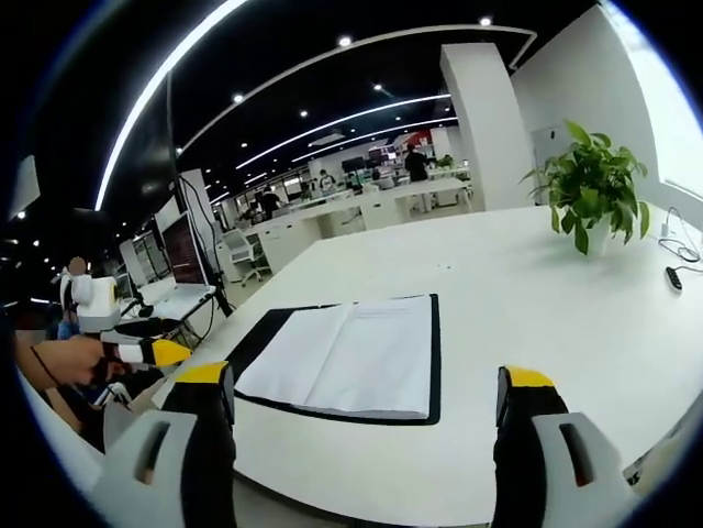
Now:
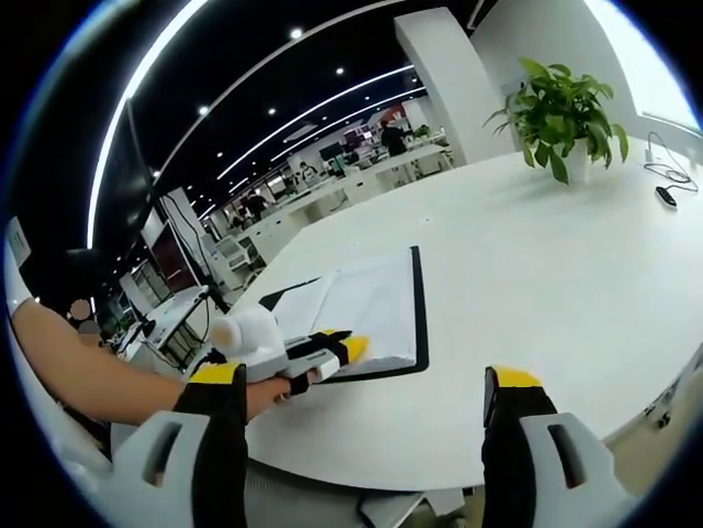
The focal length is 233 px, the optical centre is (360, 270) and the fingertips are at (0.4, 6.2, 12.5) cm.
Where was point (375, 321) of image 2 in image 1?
[390, 369]
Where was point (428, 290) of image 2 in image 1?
[444, 343]
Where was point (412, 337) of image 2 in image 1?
[426, 390]
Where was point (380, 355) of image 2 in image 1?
[395, 406]
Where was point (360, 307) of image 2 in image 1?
[378, 350]
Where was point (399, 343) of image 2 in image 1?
[414, 396]
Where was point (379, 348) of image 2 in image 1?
[394, 399]
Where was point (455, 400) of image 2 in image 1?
[460, 454]
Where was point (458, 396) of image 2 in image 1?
[463, 451]
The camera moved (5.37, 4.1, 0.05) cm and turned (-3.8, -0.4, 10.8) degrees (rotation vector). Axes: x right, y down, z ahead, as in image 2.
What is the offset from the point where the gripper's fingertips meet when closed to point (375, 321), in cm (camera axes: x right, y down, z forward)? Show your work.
Match in image 1: (390, 369)
Lens distortion: too large to triangulate
Estimated depth ≈ 34.3 cm
Right of the camera ≈ 2.2 cm
Down from the camera ≈ 7.7 cm
From the fingertips = (right, down, depth) - fingertips = (2.2, 7.7, 34.3) - (0.4, 6.2, 12.5) = (1.8, 1.5, 21.8) cm
Would the fingertips close on that exact spot? no
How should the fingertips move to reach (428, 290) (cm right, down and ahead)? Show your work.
Match in image 1: (444, 343)
Lens distortion: too large to triangulate
Estimated depth ≈ 36.6 cm
Right of the camera ≈ 11.1 cm
Down from the camera ≈ 3.4 cm
From the fingertips = (right, down, depth) - fingertips = (11.1, 3.4, 36.6) - (0.4, 6.2, 12.5) = (10.7, -2.8, 24.1) cm
Would the fingertips close on that exact spot? no
